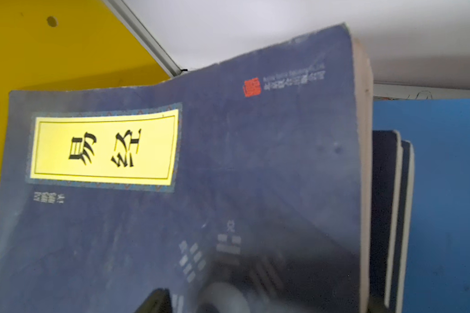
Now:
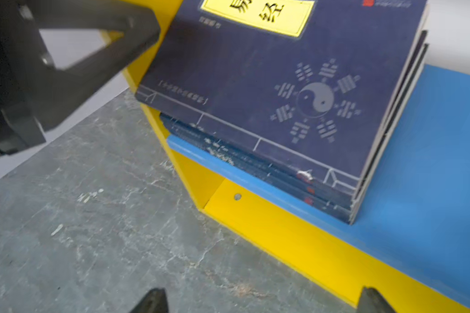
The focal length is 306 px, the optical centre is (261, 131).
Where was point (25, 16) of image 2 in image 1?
out of view
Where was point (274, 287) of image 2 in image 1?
out of view
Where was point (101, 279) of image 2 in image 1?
out of view
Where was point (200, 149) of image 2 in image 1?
out of view
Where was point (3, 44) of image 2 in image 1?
out of view
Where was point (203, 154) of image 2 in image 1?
out of view
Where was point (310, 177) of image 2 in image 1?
out of view
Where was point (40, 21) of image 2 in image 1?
out of view
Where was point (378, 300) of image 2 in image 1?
on the gripper
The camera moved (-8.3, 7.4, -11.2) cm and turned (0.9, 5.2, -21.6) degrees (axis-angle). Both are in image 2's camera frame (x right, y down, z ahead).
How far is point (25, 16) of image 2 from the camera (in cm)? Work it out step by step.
In image 1: out of view, so can't triangulate
Depth by eye ≈ 13.3 cm
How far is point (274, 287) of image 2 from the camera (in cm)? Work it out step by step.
In image 1: out of view, so can't triangulate
Depth by eye ≈ 33.5 cm
